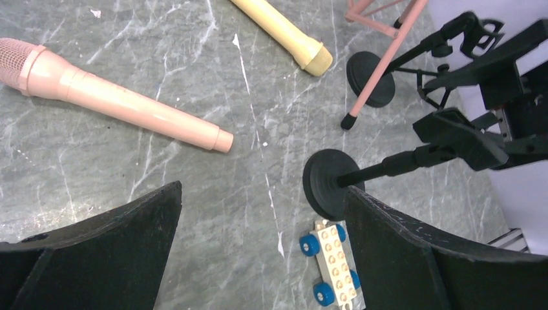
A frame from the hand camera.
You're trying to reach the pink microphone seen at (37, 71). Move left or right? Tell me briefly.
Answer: Left, as far as I can tell.
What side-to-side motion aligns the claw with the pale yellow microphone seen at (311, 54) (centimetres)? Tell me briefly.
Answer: Probably 6.1 cm right.
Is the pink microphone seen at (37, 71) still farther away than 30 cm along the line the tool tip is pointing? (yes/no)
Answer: No.
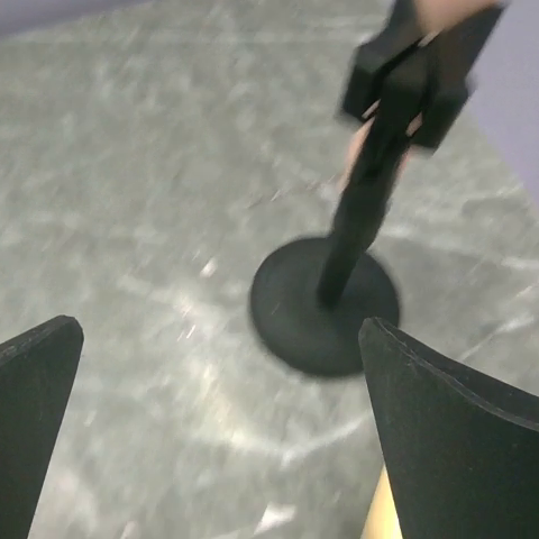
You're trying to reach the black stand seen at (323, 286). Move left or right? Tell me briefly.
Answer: Right, as far as I can tell.
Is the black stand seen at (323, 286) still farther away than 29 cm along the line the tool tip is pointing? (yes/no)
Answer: No.
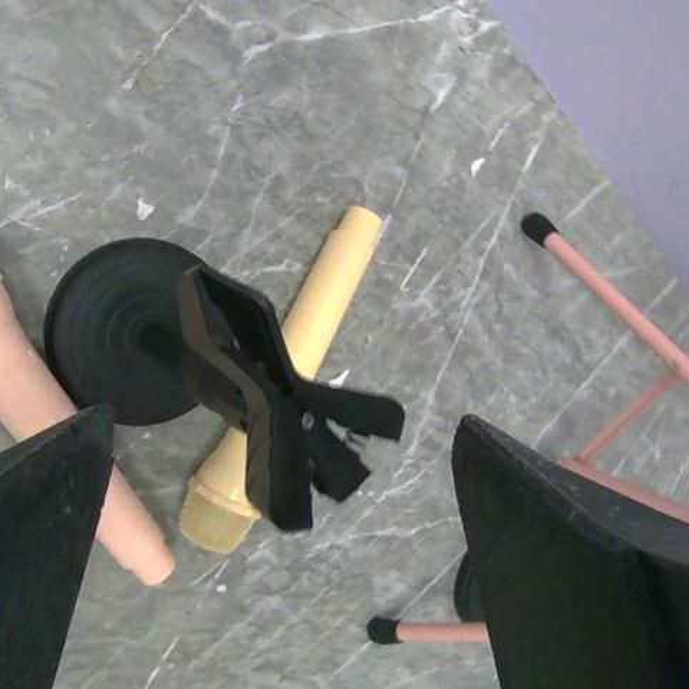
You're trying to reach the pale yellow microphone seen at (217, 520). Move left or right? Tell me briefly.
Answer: Left, as far as I can tell.
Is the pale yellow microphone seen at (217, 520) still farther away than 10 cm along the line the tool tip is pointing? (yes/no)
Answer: No.
